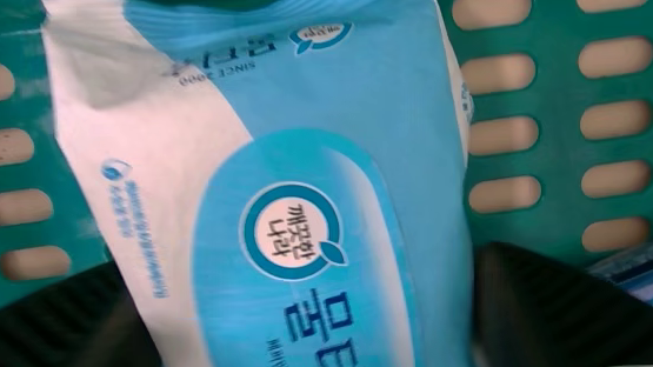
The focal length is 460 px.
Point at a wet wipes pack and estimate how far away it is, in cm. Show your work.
Location: (266, 158)
Opposite edges: (113, 254), (461, 203)
Size in pixels = √((461 - 113)² + (254 - 203)²) = 352 px
True size ≈ 7.2 cm
Depth = focal length × true size / size in pixels = 460 × 7.2 / 352 = 9.4 cm
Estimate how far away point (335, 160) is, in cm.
9.1
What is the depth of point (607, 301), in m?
0.089
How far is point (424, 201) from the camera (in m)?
0.096
